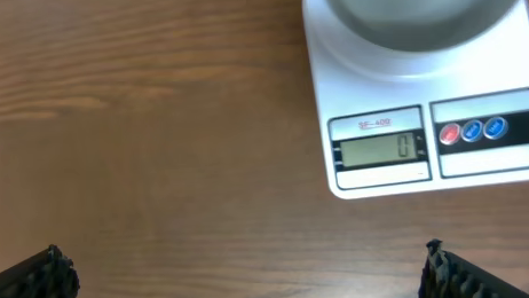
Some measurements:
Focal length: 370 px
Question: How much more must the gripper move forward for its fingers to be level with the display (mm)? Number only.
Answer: 173

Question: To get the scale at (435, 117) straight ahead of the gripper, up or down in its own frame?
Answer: down

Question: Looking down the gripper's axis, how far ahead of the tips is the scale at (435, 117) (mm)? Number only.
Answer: 175

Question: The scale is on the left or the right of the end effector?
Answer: right

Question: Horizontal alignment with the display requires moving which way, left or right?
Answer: right

